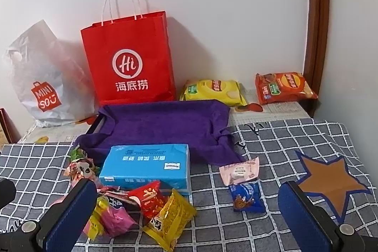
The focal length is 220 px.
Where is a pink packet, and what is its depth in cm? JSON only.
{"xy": [240, 171], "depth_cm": 38.3}
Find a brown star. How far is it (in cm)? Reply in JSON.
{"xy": [330, 183], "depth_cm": 34.2}
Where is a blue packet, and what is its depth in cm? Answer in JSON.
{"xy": [245, 197], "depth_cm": 34.4}
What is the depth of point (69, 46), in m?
0.620
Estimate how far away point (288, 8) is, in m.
0.574
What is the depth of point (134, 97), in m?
0.615
